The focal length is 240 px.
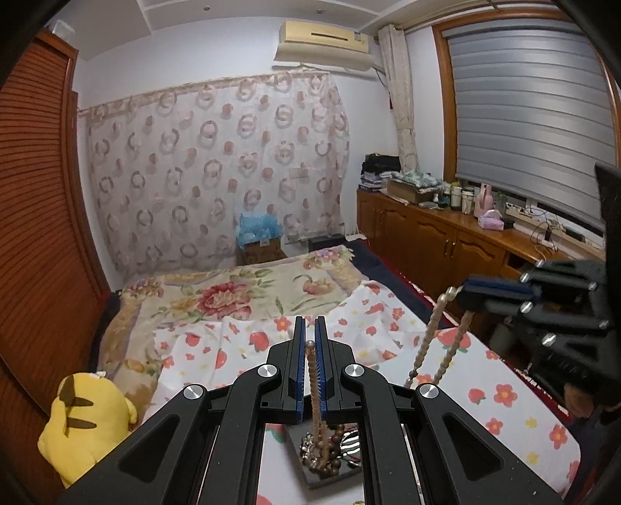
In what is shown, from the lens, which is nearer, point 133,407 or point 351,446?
point 351,446

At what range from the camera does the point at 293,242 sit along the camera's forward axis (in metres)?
2.175

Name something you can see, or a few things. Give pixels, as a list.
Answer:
- dark tray (311, 476)
- strawberry-print sheet (505, 396)
- brown bead strand (315, 392)

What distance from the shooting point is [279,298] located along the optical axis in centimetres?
110.2

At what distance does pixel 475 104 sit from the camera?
1172 millimetres

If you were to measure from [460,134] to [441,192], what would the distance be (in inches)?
21.34

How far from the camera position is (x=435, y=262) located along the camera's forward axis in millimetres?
1494

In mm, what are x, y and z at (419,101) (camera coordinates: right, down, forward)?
(967, -1442, 1593)

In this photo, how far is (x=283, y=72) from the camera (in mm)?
1516

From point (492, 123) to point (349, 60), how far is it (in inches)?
52.29

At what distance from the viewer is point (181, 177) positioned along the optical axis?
1.605 meters

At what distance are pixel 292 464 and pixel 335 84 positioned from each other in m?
2.379

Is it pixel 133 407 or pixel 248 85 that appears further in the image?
pixel 248 85

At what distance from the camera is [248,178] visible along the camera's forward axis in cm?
183.8

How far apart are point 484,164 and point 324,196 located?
1.404 metres

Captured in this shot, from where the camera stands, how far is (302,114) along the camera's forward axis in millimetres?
1733

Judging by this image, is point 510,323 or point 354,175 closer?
point 510,323

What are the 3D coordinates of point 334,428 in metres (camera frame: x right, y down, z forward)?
(0.034, 0.233, 0.280)
